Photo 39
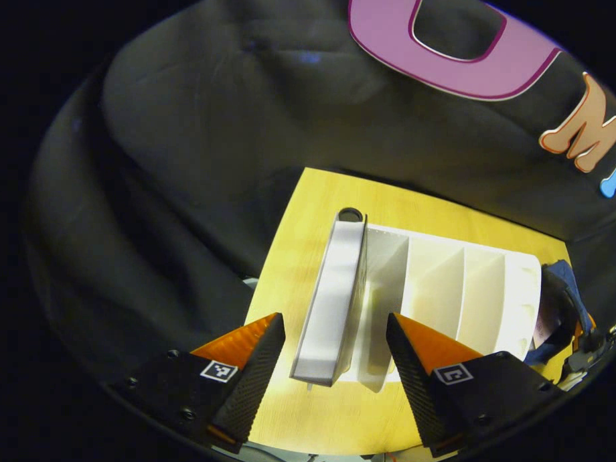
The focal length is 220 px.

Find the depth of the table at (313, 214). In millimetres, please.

473

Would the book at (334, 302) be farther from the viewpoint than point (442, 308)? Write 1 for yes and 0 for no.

0

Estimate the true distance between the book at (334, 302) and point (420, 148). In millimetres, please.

397

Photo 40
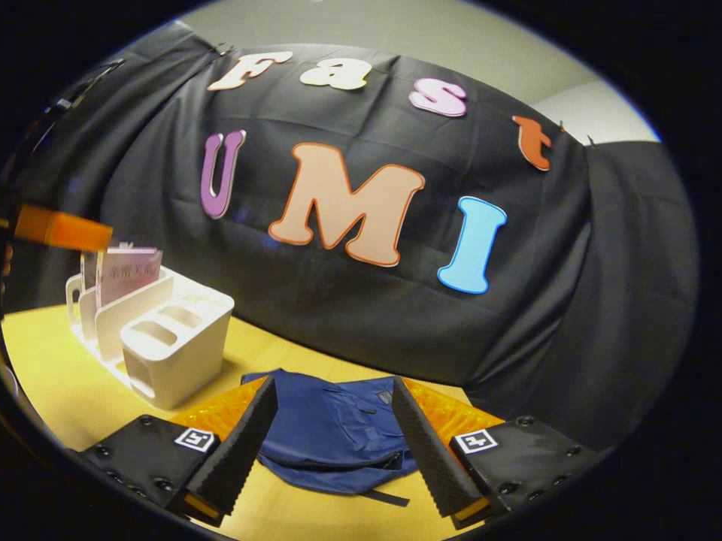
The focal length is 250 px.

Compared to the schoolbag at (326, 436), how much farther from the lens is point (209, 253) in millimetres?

366

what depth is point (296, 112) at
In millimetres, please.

565

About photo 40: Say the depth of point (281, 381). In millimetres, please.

359

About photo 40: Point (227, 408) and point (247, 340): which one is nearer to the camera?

point (227, 408)

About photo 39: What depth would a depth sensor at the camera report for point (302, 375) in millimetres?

119

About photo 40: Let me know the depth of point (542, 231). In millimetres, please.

602

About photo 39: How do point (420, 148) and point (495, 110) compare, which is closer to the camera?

point (495, 110)

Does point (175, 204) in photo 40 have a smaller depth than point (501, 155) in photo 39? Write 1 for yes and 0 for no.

0

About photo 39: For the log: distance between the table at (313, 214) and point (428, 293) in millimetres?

300

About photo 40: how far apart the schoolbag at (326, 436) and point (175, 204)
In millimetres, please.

852

